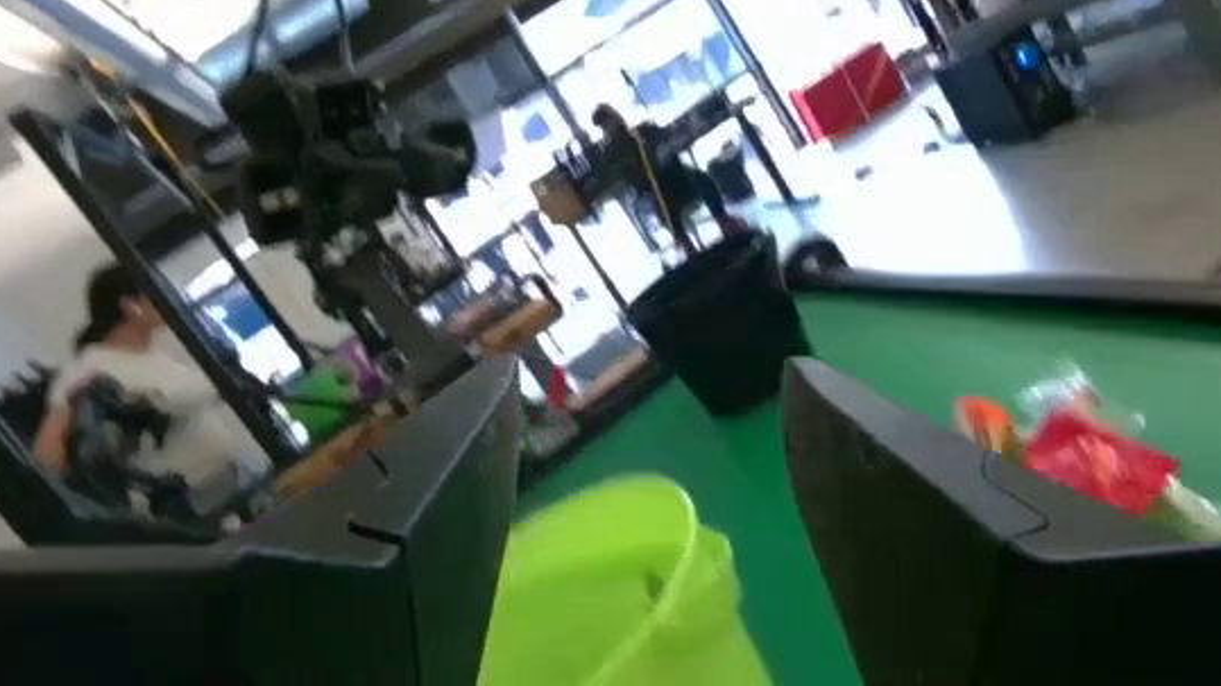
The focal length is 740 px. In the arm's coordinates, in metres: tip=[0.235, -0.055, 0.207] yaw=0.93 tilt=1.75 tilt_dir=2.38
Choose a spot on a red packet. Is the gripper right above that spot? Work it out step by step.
Red packet: at (1113, 469)
Where the gripper would land: below the image
Gap right in the image ~ 0.124 m
Gap up in the image ~ 0.183 m
Image right, in the arm's axes = (cos(yaw), sin(yaw)) = (cos(0.93), sin(0.93)) = (0.598, 0.802)
Image up, in the arm's axes = (-sin(yaw), cos(yaw)) = (-0.802, 0.598)
Move = gap right * image right + gap up * image up = 0.124 * (0.598, 0.802) + 0.183 * (-0.802, 0.598) = (-0.073, 0.209) m
Target = tip + move = (0.235, -0.055) + (-0.073, 0.209) = (0.162, 0.154) m
Distance to move = sqrt((-0.073)**2 + 0.209**2) = 0.221 m
Lined up (within 0.02 m)? 0.221 >= 0.02, so no
